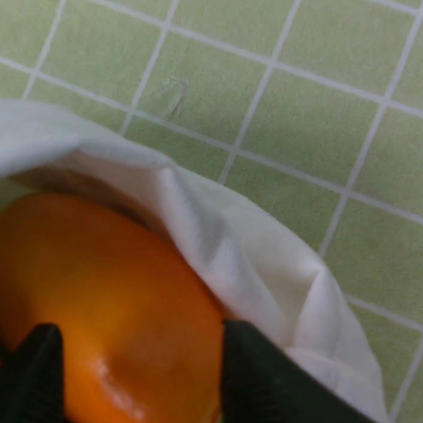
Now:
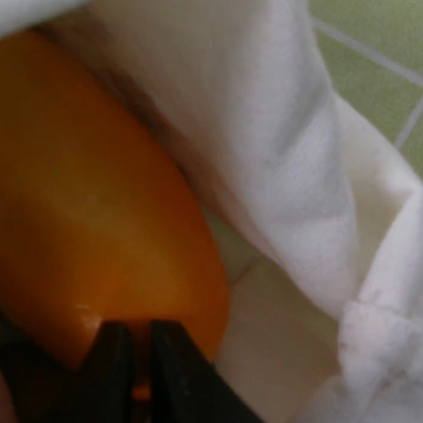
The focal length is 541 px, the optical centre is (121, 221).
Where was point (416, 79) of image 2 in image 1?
[333, 188]
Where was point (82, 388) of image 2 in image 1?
on the gripper
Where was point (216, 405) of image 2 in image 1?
on the gripper
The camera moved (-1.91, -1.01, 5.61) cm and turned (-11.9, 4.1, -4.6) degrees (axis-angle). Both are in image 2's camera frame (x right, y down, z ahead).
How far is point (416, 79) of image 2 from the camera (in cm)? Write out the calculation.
In image 1: (333, 188)
Lens distortion: small
With the camera's turn undone = (333, 188) rotated by (11.9, -4.1, 4.6) degrees = (302, 91)
Disparity in x = 302 - 416 = -114 px
Pixels from centre = 302 - 121 = 181 px
Depth = (focal length × move right - pixels from centre × move ahead) / disparity = (541 × (-1.91) - 181 × 5.61) / (-114) = (-1033.31 - 1015.41) / (-114) = -2048.72 / (-114) = 18.0 cm
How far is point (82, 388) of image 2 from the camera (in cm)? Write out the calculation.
In image 1: it moves with the camera, so can't triangulate
Depth by eye ≈ 8.7 cm
